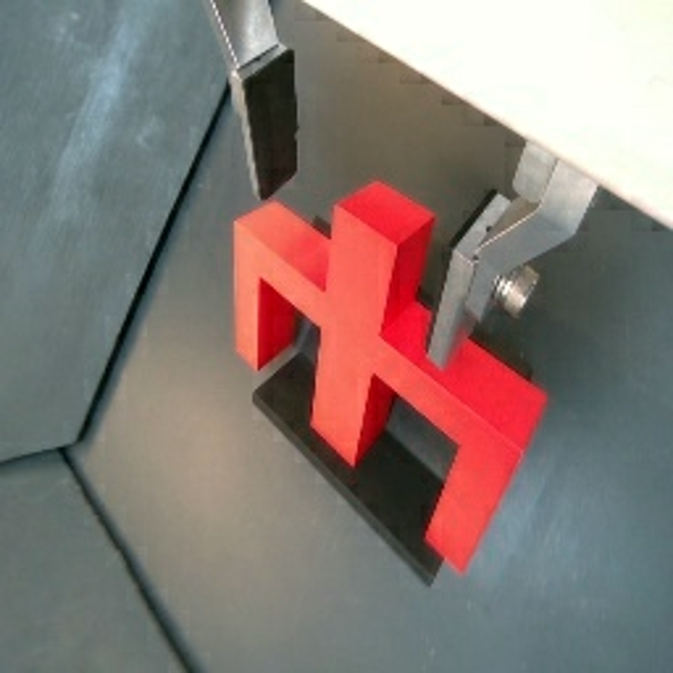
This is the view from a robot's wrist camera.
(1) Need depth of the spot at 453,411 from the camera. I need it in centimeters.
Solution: About 16 centimeters.
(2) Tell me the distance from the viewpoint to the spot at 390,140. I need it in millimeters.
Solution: The spot at 390,140 sits about 260 millimeters away.
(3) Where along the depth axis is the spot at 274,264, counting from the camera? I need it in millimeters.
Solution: 200 millimeters.
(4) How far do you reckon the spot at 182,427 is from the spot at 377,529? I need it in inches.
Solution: Close to 7 inches.
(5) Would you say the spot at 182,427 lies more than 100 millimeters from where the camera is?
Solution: yes
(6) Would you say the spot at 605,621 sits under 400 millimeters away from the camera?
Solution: yes
